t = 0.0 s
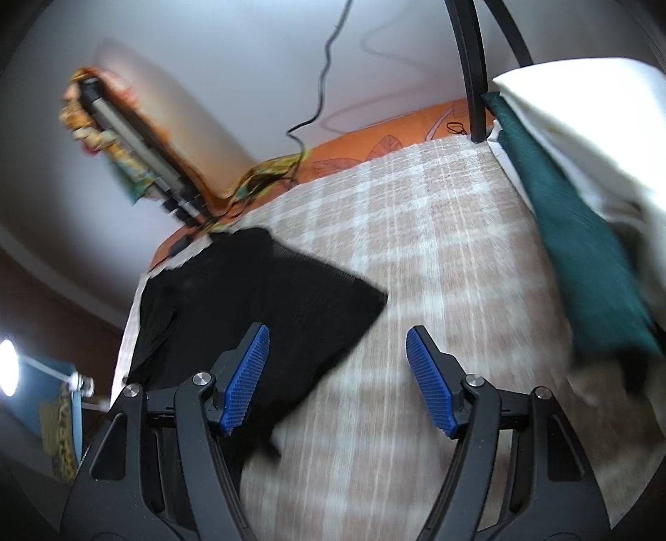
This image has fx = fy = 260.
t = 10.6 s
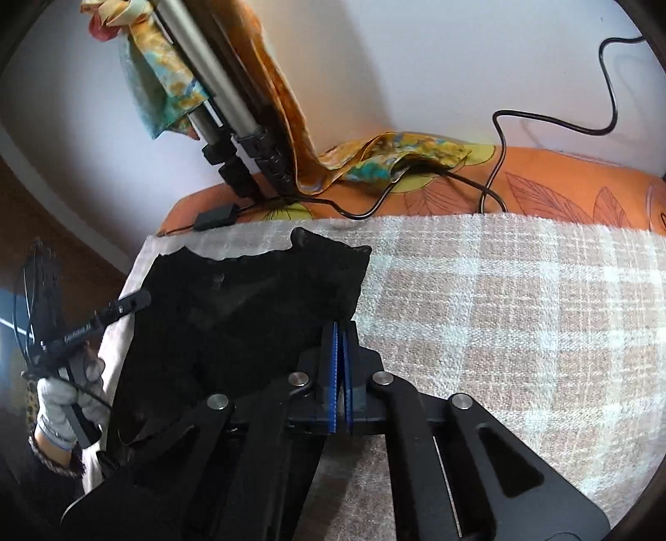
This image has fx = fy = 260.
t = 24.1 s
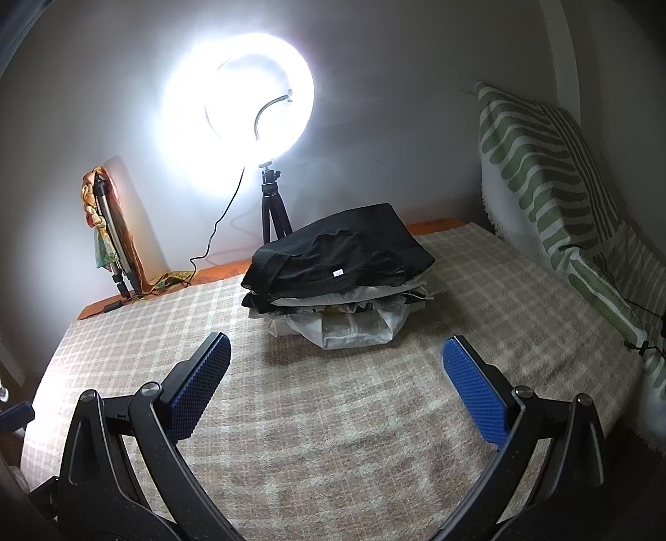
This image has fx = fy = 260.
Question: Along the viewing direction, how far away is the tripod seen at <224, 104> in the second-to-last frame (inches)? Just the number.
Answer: 5.6

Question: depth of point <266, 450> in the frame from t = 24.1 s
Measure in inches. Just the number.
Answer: 8.3

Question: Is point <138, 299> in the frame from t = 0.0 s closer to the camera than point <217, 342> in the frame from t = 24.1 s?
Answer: no

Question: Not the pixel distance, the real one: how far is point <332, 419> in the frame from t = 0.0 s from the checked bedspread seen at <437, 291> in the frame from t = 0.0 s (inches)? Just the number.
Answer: 3.2

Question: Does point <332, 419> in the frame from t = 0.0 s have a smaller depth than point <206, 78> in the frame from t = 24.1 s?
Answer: yes

